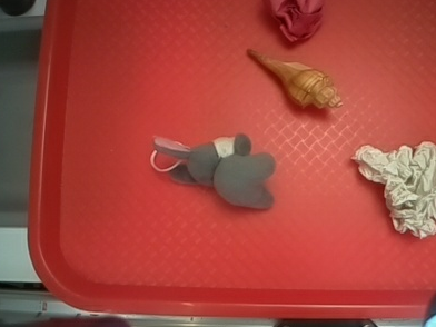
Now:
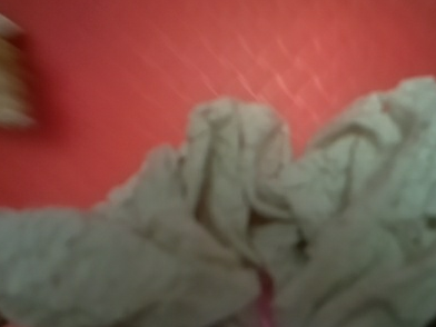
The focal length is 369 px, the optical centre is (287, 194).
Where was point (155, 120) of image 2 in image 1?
[369, 109]
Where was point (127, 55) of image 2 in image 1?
[358, 84]
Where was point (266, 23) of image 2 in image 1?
[410, 73]
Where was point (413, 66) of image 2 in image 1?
out of view
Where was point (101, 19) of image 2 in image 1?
[348, 70]
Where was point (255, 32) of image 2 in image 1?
[406, 76]
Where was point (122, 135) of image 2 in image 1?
[356, 114]
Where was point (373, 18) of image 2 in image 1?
out of view
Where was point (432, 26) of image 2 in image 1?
out of view
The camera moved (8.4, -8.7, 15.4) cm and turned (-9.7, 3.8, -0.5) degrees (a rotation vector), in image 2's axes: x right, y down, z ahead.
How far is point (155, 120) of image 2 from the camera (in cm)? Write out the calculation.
Same point in image 1: (369, 109)
Lens distortion: small
Without the rotation = (369, 109) rotated by (9.7, -3.8, 0.5) degrees = (348, 42)
Shift in x = 348 - 155 = 193 px
Pixels from centre = 348 - 287 = 61 px
Depth = (focal length * move right - pixels from centre * move ahead) / shift = (369 * 8.4 - 61 * 15.4) / 193 = (3099.6 - 939.4) / 193 = 2160.2 / 193 = 11.2 cm
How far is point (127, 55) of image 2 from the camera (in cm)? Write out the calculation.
Same point in image 1: (358, 84)
Lens distortion: too large to triangulate
Estimated depth: about 10.6 cm
